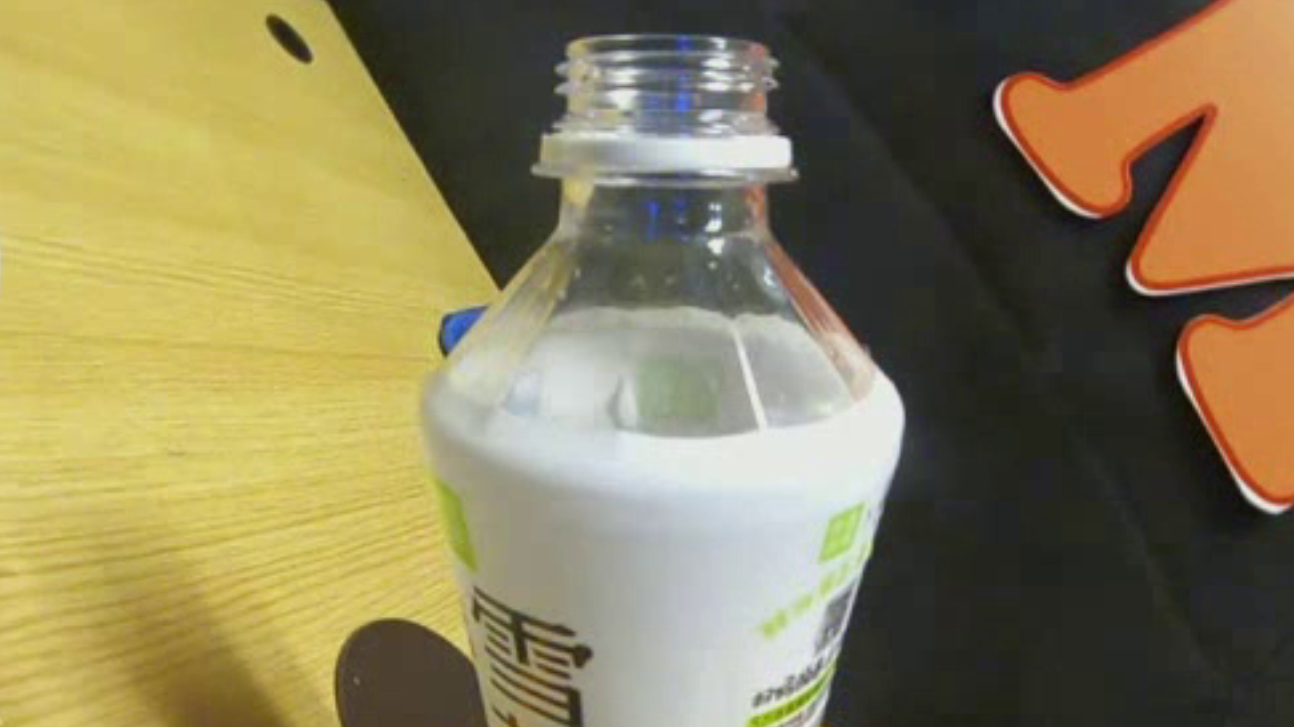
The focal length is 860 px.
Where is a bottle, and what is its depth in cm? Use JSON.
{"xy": [666, 414], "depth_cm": 7.6}
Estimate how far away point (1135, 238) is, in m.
0.471
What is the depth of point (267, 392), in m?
0.349
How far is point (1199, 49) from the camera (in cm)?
45.1
